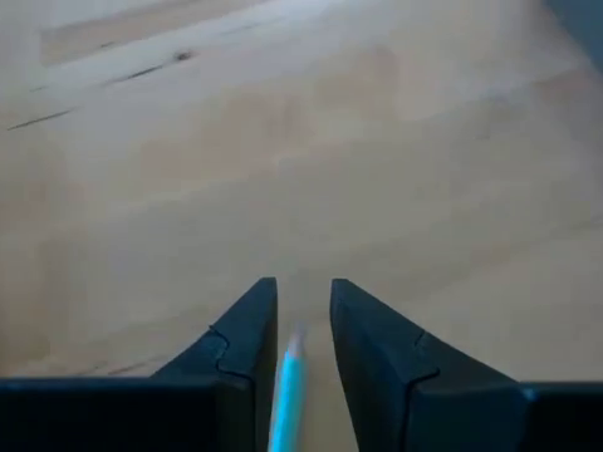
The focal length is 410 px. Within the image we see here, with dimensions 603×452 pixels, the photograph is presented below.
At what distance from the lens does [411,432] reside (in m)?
0.062

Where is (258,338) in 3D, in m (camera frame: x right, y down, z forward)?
(-0.008, 0.020, 0.072)

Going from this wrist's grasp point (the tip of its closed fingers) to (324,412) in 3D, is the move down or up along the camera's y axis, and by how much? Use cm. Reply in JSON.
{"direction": "down", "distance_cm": 4.6}

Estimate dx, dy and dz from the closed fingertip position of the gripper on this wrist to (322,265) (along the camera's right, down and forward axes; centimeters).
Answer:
(0.6, -0.4, 5.2)

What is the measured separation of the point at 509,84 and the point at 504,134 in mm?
27

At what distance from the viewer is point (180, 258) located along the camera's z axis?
0.533ft

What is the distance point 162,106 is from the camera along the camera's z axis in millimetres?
187

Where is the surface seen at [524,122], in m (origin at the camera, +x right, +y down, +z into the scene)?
(0.097, -0.045, 0.185)

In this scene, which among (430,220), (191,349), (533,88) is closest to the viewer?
(191,349)

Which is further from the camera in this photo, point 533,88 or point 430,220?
point 533,88

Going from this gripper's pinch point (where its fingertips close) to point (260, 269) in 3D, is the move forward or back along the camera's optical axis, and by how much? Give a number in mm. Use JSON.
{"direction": "forward", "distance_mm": 51}

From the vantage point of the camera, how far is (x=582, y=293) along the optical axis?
160 millimetres

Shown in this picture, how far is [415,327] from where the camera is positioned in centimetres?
7.8

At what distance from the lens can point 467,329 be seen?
0.155 m

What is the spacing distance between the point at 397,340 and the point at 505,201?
0.123m

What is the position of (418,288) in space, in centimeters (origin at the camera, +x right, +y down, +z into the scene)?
(4.5, 2.4, 16.0)

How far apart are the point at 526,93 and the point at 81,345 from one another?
0.218 meters

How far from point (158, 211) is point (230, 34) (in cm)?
9.8

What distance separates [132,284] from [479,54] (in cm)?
18.7

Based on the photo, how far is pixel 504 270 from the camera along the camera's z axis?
162mm

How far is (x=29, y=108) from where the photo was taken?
186 millimetres

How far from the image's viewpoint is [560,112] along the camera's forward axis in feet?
0.612

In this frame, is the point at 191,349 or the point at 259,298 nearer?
the point at 191,349

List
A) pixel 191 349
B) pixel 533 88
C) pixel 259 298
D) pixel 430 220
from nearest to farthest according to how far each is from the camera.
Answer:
pixel 191 349, pixel 259 298, pixel 430 220, pixel 533 88

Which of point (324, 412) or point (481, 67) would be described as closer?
point (324, 412)

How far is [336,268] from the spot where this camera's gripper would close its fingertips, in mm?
53

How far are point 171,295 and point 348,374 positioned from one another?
0.090 metres
